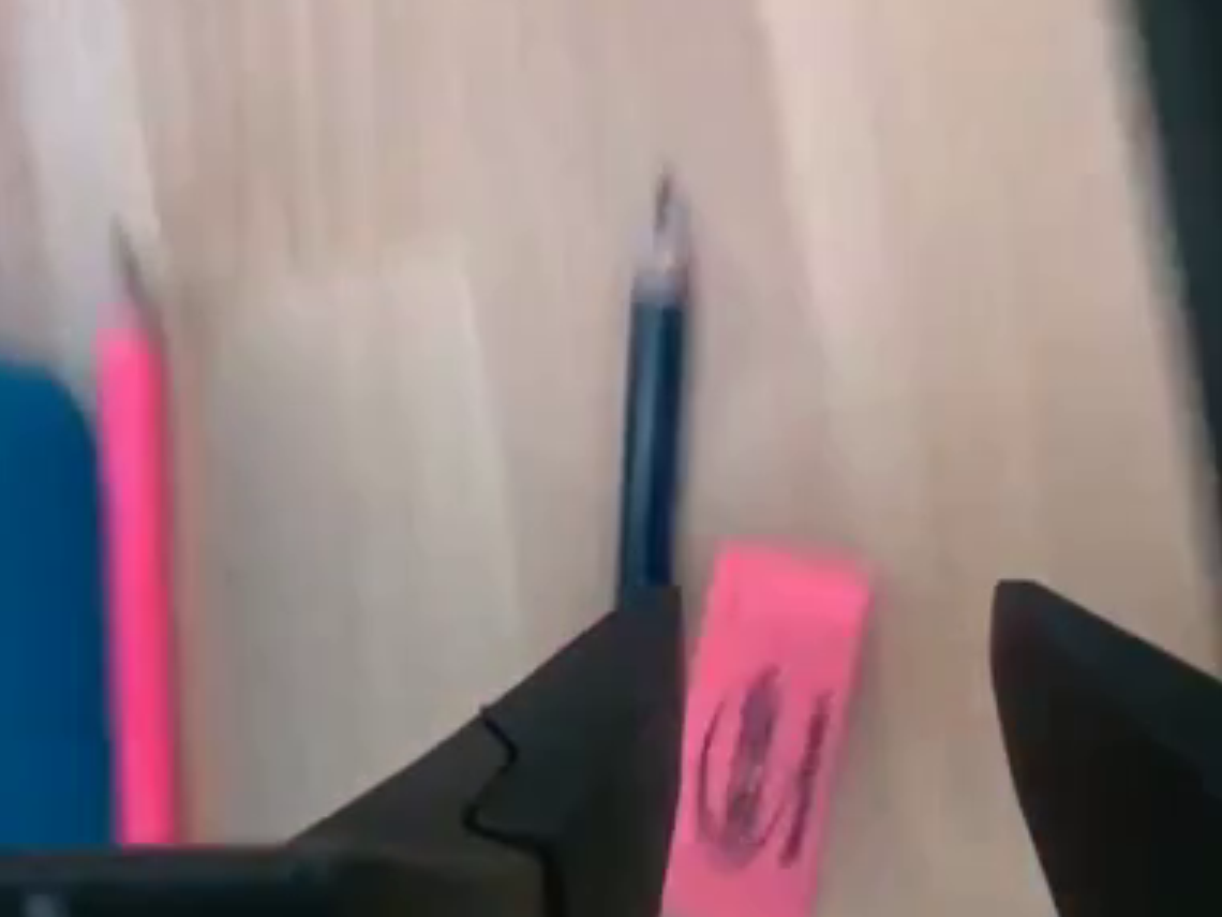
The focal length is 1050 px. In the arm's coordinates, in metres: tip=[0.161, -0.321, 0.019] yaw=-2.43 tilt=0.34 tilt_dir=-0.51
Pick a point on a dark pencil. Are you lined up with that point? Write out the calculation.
Dark pencil: at (647, 416)
Going straight down, the gripper lands at: (851, 591)
Error right in the picture ≈ -0.029 m
Error up in the picture ≈ 0.023 m
Picture right, in the arm's axes = (cos(yaw), sin(yaw)) = (cos(-2.43), sin(-2.43)) = (-0.757, -0.653)
Picture up, in the arm's axes = (-sin(yaw), cos(yaw)) = (0.653, -0.757)
Move = error right · picture right + error up · picture up = -0.029 · (-0.757, -0.653) + 0.023 · (0.653, -0.757) = (0.037, 0.002) m
Goal = tip + move = (0.161, -0.321) + (0.037, 0.002) = (0.198, -0.319) m
Length of the move = √(0.037² + 0.002²) = 0.037 m
Lined up (within 0.02 m)? 0.037 ≥ 0.02, so no
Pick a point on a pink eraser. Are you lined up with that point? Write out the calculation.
Pink eraser: at (766, 741)
Going straight down, the gripper lands at: (851, 591)
Error right in the picture ≈ -0.012 m
Error up in the picture ≈ -0.021 m
Picture right, in the arm's axes = (cos(yaw), sin(yaw)) = (cos(-2.43), sin(-2.43)) = (-0.757, -0.653)
Picture up, in the arm's axes = (-sin(yaw), cos(yaw)) = (0.653, -0.757)
Move = error right · picture right + error up · picture up = -0.012 · (-0.757, -0.653) + (-0.021) · (0.653, -0.757) = (-0.005, 0.024) m
Goal = tip + move = (0.161, -0.321) + (-0.005, 0.024) = (0.156, -0.297) m
Length of the move = √((-0.005)² + 0.024²) = 0.025 m
Lined up (within 0.02 m)? 0.025 ≥ 0.02, so no
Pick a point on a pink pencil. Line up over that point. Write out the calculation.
Pink pencil: at (130, 606)
Going straight down, the gripper lands at: (851, 591)
Error right in the picture ≈ -0.107 m
Error up in the picture ≈ -0.004 m
Picture right, in the arm's axes = (cos(yaw), sin(yaw)) = (cos(-2.43), sin(-2.43)) = (-0.757, -0.653)
Picture up, in the arm's axes = (-sin(yaw), cos(yaw)) = (0.653, -0.757)
Move = error right · picture right + error up · picture up = -0.107 · (-0.757, -0.653) + (-0.004) · (0.653, -0.757) = (0.078, 0.073) m
Goal = tip + move = (0.161, -0.321) + (0.078, 0.073) = (0.239, -0.248) m
Length of the move = √(0.078² + 0.073²) = 0.107 m
Lined up already (within 0.02 m)? 0.107 ≥ 0.02, so no
